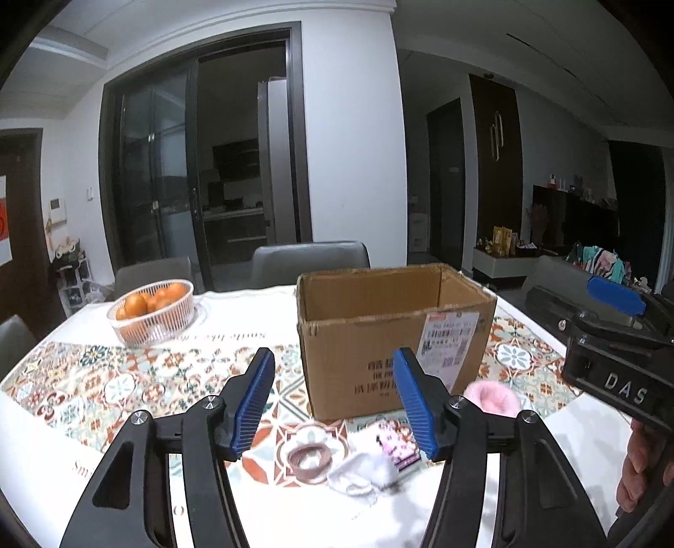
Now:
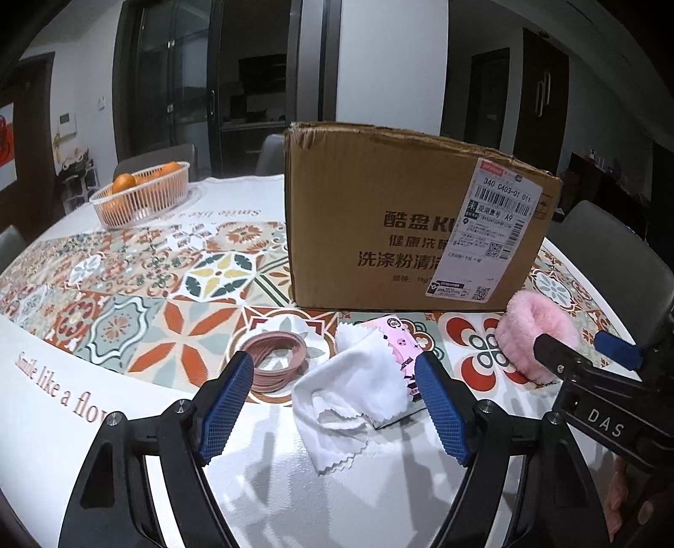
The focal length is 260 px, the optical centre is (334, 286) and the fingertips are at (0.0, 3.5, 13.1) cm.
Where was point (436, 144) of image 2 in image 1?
[396, 317]
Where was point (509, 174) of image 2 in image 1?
[451, 315]
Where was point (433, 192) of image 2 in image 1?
[398, 344]
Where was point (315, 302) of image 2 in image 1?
[328, 416]
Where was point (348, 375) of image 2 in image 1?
[359, 464]
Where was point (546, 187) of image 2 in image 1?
[483, 310]
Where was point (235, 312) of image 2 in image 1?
[272, 430]
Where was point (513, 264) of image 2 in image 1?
[465, 365]
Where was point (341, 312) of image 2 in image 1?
[347, 419]
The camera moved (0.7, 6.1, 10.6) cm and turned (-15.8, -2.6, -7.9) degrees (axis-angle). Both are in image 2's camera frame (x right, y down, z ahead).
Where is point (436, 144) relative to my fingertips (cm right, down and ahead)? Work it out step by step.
Same point in image 1: (396, 317)
Lens distortion: too large to triangulate
Depth by eye ≈ 13.8 cm
Right of the camera ≈ 6.5 cm
Down from the camera ≈ -9.1 cm
Offset = (right, down, depth) - fingertips = (6.5, -9.1, 13.8) - (0.0, 3.5, 13.1) = (6.5, -12.6, 0.7) cm
Between the fingers? no
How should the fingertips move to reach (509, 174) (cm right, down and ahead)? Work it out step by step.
Same point in image 1: (451, 315)
Lens distortion: too large to triangulate
Depth by eye ≈ 14.5 cm
Right of the camera ≈ 12.8 cm
Down from the camera ≈ -8.2 cm
Offset = (right, down, depth) - fingertips = (12.8, -8.2, 14.5) - (0.0, 3.5, 13.1) = (12.8, -11.7, 1.4) cm
Between the fingers? no
